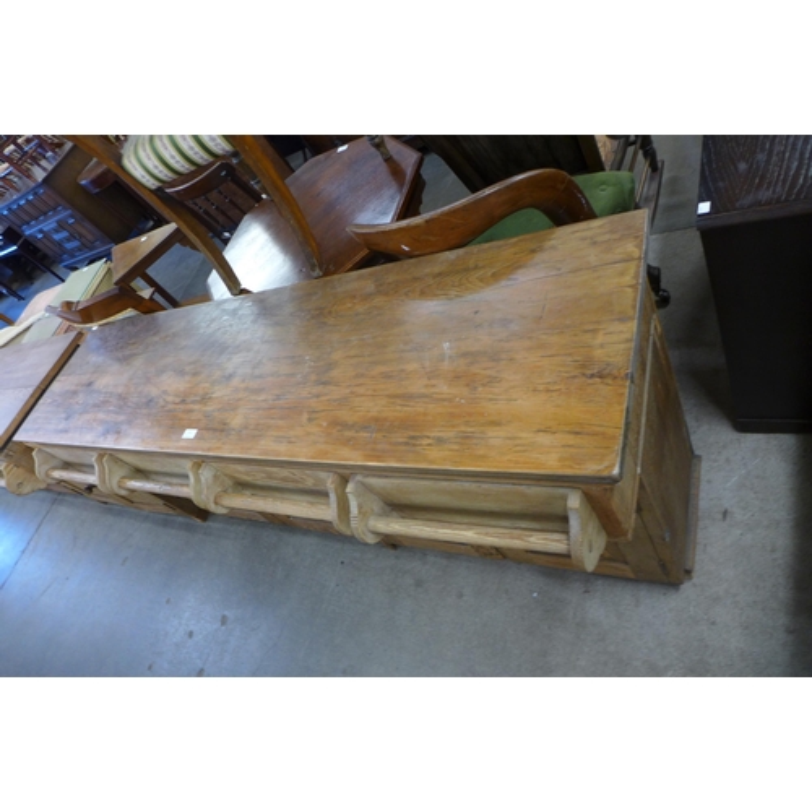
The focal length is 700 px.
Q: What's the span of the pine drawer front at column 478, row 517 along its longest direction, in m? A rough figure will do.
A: 0.5
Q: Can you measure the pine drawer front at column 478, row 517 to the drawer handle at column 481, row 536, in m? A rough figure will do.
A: 0.2
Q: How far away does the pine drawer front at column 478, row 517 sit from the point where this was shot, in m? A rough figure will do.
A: 1.5
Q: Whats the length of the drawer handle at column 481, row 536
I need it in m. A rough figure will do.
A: 0.5
